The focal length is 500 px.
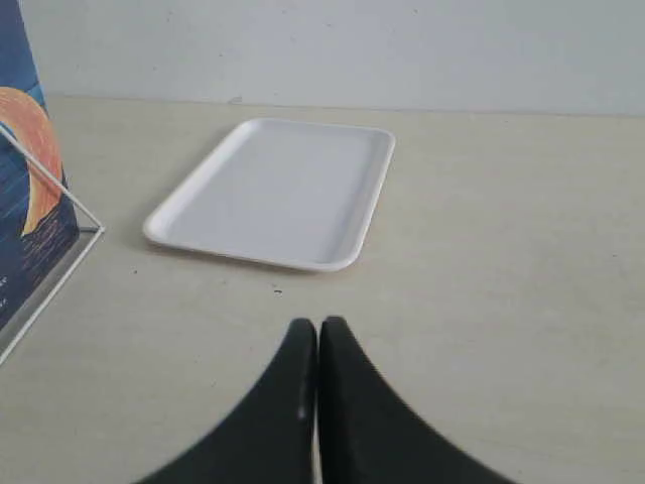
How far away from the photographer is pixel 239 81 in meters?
0.676

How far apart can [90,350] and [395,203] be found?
29.0 centimetres

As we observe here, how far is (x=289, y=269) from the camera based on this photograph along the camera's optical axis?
407mm

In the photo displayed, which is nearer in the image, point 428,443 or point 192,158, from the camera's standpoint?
point 428,443

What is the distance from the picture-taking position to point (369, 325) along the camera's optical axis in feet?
1.171

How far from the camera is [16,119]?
1.153ft

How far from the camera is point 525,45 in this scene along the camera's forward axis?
1.940 feet

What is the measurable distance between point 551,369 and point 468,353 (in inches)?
2.04

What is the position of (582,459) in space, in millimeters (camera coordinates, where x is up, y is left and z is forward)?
(-131, -144, 276)

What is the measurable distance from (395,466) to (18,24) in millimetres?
388

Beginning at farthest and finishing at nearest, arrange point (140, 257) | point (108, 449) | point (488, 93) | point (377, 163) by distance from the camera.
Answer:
1. point (488, 93)
2. point (377, 163)
3. point (140, 257)
4. point (108, 449)

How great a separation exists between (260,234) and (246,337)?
0.370ft

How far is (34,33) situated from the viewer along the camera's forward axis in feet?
2.246

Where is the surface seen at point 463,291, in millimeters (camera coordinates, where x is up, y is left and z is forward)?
(-54, -109, 382)

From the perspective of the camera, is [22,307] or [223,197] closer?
[22,307]

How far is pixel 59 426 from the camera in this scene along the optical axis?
299 mm

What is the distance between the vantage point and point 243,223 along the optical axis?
0.455 metres

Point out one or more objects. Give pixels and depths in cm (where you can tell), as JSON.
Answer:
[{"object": "rack wire", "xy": [83, 210]}, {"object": "orange moon", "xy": [34, 193], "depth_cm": 37.9}, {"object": "tray", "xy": [277, 193], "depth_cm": 49.6}]
